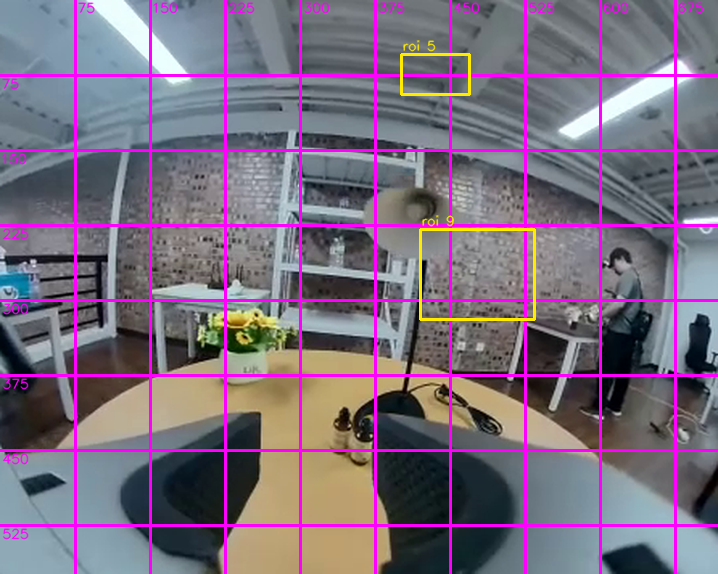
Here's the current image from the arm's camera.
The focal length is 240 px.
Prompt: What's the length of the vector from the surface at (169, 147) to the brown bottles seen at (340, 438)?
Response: around 10.8 feet

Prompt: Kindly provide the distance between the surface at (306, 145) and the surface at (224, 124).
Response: around 3.2 feet

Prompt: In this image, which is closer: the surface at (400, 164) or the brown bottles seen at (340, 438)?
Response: the brown bottles seen at (340, 438)

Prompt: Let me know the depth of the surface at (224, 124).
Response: around 6.9 feet

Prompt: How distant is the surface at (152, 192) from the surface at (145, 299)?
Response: around 4.2 feet

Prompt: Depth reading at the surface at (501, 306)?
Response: around 8.5 feet

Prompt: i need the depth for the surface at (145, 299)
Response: around 7.1 feet

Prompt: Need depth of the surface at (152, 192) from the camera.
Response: around 6.8 feet

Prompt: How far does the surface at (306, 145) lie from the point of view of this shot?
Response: around 7.4 feet

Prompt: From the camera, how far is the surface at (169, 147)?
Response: around 6.7 feet

